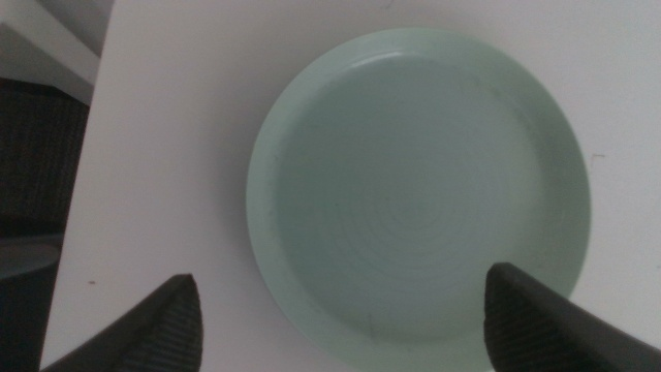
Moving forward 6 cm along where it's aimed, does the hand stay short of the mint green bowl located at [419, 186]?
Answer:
yes
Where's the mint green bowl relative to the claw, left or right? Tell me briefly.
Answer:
Right!
